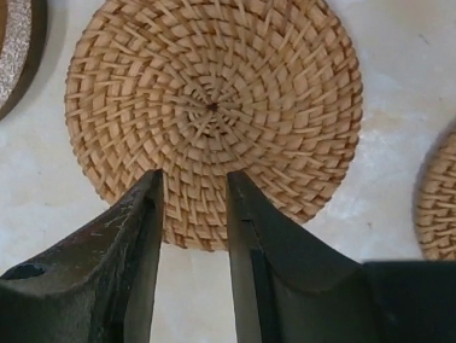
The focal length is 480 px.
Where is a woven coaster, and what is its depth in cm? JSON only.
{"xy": [212, 97], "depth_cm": 16.8}
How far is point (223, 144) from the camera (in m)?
0.171
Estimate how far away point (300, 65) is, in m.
0.164
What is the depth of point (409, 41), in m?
0.164
